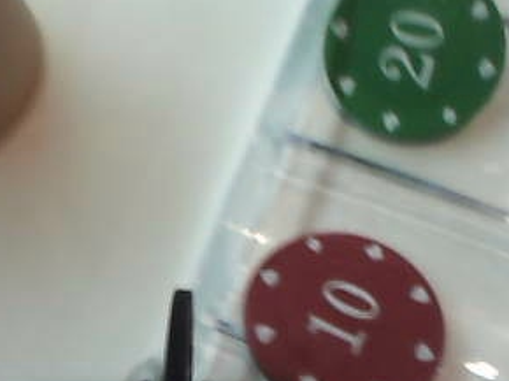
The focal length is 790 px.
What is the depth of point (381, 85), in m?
0.17
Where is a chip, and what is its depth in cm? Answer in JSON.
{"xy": [343, 318], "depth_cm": 14.8}
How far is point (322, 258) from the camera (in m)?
0.16
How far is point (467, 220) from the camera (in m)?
0.17
